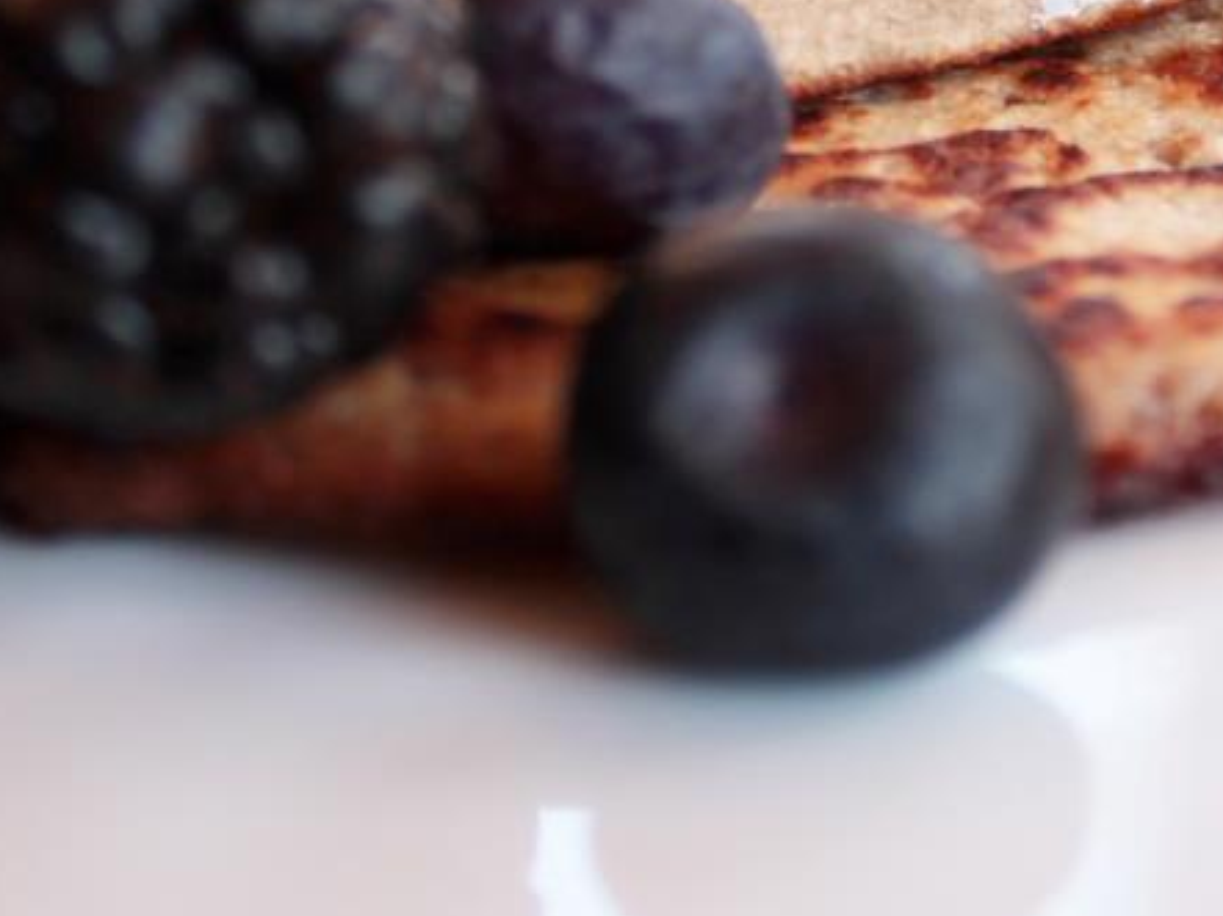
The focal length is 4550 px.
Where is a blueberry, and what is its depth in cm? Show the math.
Pixel: (817, 441)
Edge pixels: (568, 463), (1077, 424)
Size in pixels = √((1077 − 568)² + (463 − 424)²) = 510 px
Real size ≈ 1.6 cm
Distance from the camera = focal length × real size ÷ size in pixels = 4550 × 1.6 ÷ 510 = 14.3 cm
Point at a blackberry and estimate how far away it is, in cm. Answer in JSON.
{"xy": [139, 114], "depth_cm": 13.7}
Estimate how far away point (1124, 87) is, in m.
0.176
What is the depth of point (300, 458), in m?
0.149
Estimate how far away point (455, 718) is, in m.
0.144
